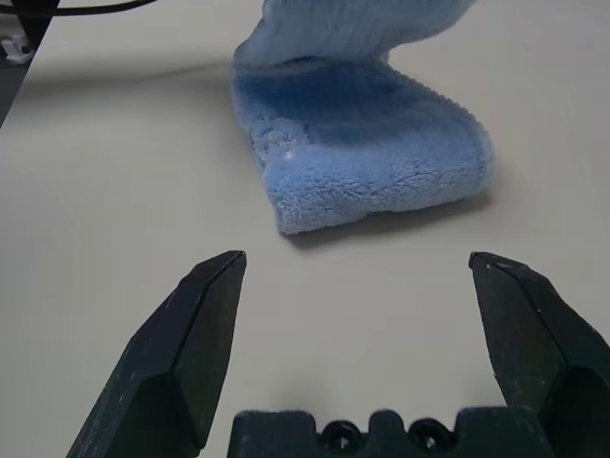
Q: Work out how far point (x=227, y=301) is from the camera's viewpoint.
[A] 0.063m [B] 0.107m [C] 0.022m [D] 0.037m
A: B
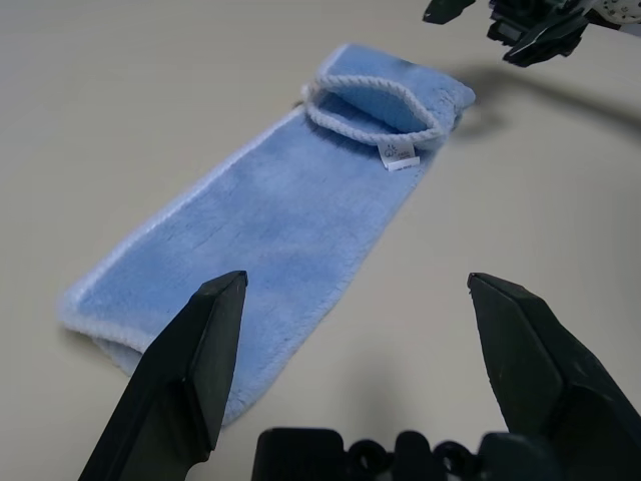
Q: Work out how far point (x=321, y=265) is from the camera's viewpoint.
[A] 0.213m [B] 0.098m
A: A
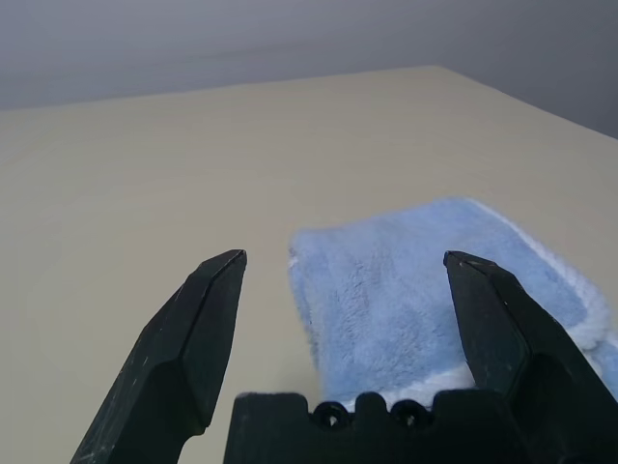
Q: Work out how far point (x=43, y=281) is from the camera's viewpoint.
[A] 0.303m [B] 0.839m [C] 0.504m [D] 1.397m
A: A
